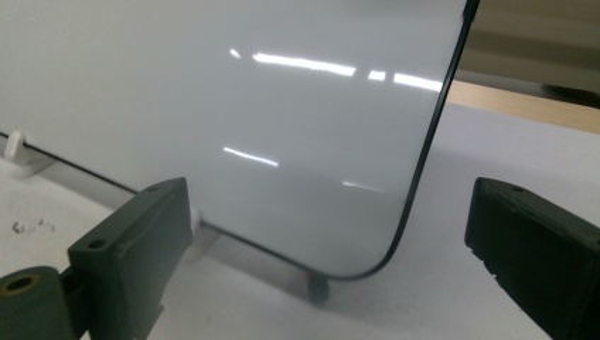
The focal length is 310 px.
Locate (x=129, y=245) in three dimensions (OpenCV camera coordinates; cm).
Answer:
(-3.5, 1.6, 6.4)

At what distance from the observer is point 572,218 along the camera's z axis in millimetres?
68

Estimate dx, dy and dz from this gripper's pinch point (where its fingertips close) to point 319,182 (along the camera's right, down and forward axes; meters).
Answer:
(0.001, 0.000, 0.050)

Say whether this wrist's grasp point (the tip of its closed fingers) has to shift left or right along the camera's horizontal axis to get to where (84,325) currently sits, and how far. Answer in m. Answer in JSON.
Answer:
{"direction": "left", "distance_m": 0.051}

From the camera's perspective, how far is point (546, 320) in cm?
6.7

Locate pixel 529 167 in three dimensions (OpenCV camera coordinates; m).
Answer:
(0.187, -0.001, 0.248)

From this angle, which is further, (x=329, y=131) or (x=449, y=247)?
(x=449, y=247)

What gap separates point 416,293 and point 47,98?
28.3 centimetres

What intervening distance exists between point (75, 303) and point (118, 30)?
0.658 feet

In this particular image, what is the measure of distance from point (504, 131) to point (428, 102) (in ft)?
0.63

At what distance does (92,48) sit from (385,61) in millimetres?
195

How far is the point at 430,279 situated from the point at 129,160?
0.20 metres

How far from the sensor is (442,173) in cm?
24.4

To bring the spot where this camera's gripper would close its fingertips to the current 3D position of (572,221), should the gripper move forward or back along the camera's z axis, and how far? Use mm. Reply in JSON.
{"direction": "back", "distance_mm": 46}

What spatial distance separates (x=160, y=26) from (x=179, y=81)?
37mm

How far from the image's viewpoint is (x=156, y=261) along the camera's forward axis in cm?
7.3

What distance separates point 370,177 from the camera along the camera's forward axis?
154mm

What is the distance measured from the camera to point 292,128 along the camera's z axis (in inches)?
6.50

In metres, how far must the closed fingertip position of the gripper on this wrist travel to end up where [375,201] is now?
0.05

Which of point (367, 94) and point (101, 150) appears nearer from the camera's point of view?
point (367, 94)

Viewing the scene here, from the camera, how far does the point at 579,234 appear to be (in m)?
0.06

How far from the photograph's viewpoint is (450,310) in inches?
6.68

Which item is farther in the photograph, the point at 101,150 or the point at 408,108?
the point at 101,150

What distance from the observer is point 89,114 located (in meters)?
0.21

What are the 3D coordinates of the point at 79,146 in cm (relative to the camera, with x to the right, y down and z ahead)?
(-15.2, -1.6, 21.1)
